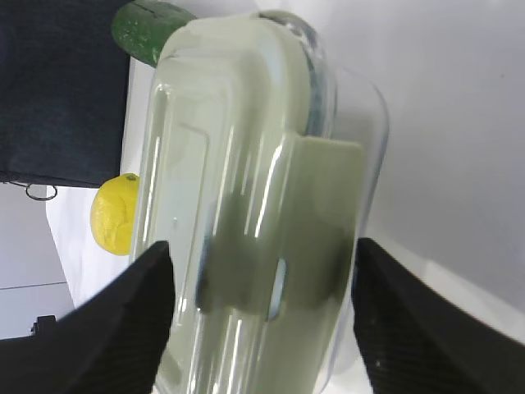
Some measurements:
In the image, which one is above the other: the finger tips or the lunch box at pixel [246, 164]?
the lunch box at pixel [246, 164]
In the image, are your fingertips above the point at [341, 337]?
yes
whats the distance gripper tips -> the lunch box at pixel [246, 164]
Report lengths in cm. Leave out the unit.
3.3
